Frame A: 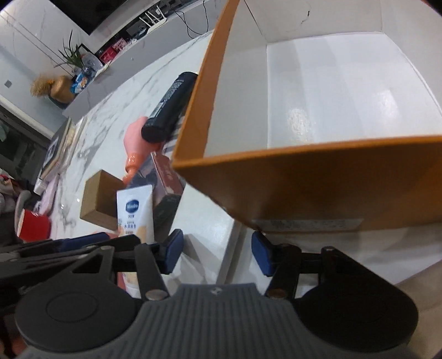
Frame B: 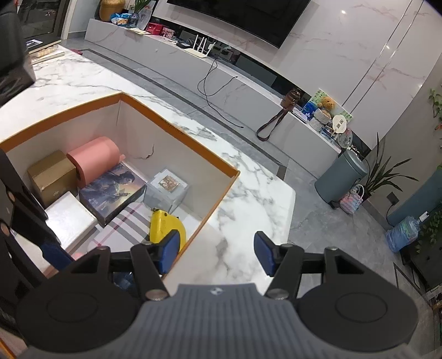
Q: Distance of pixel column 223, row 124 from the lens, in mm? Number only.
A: 1494
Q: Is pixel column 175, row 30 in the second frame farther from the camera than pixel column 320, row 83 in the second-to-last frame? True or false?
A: True.
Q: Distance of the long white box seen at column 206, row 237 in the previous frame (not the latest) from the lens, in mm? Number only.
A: 168
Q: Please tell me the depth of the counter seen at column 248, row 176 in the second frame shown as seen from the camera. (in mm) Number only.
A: 467
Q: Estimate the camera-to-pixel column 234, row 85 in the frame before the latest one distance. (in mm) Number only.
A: 146
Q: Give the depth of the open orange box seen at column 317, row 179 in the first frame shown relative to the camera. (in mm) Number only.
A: 69
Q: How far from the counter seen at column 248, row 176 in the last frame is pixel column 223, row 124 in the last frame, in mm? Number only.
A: 1117
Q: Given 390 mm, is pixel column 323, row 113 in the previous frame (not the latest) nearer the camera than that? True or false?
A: True.
